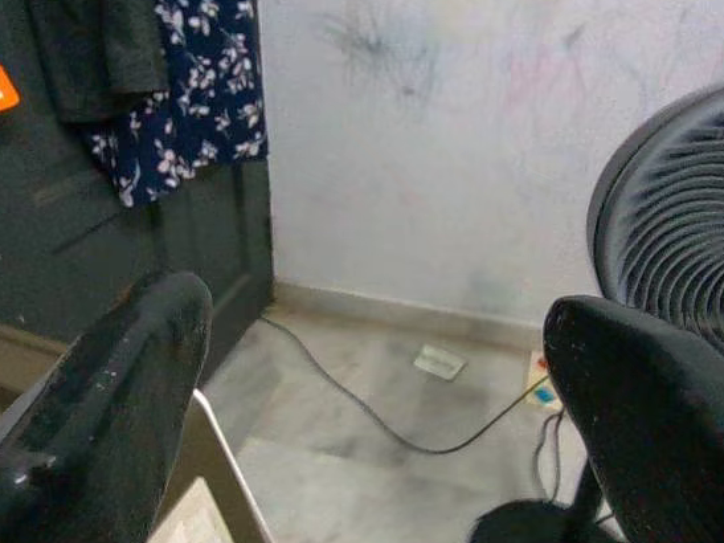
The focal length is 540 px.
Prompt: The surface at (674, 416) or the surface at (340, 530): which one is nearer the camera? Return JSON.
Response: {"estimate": "surface at (674, 416)"}

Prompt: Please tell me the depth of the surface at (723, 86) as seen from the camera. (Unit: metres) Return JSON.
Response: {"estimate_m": 0.457}

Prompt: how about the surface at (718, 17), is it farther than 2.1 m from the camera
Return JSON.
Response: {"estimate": false}

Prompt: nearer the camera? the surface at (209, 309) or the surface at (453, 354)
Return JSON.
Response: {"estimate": "surface at (209, 309)"}

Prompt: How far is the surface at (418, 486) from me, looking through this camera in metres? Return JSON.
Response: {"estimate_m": 0.989}

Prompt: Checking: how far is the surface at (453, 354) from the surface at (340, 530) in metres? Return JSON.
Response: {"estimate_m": 0.532}

